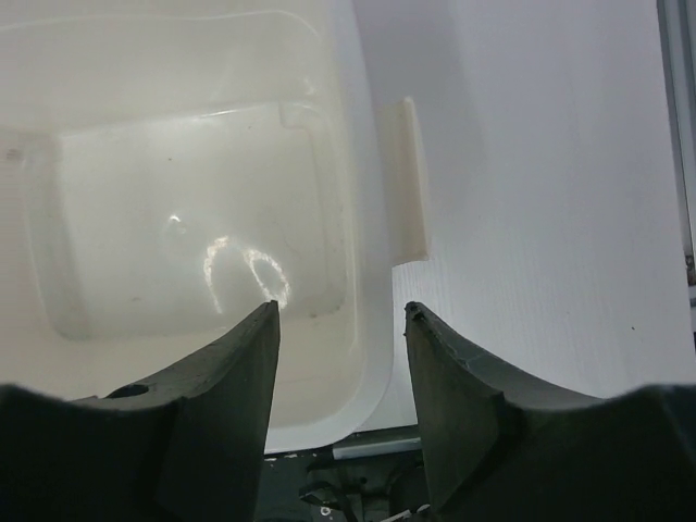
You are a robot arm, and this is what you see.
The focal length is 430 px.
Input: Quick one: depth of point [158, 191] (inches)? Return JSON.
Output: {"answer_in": 14.3}
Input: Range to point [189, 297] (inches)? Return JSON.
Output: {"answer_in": 14.5}
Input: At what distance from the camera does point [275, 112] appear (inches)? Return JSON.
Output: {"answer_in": 13.9}
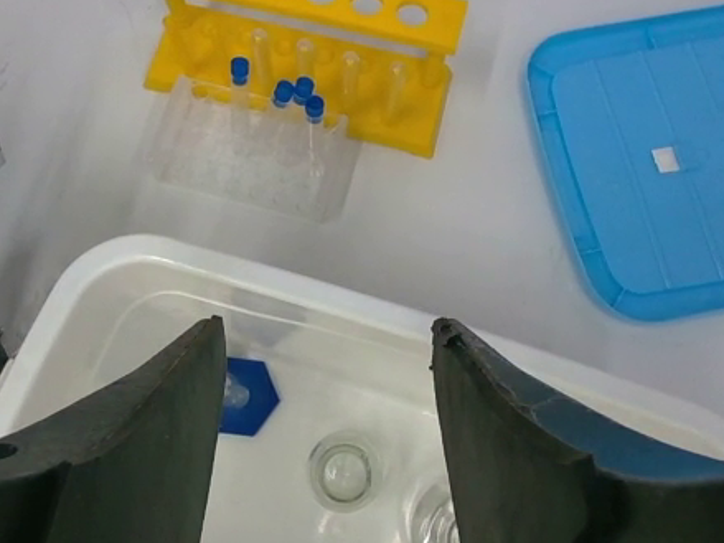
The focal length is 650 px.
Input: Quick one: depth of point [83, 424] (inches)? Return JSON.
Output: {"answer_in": 3.3}
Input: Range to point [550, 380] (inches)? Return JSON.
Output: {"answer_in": 11.1}
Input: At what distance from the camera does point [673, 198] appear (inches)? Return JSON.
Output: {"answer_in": 19.2}
